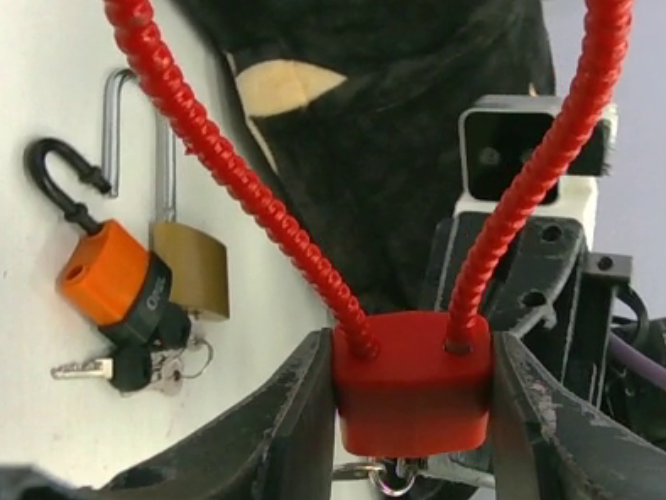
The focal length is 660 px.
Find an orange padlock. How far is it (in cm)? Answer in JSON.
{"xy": [115, 281], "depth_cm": 28.4}
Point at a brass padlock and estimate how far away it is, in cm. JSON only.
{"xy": [195, 254], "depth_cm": 35.3}
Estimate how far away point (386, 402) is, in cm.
13.5
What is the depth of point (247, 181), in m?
0.104
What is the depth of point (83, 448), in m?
0.276
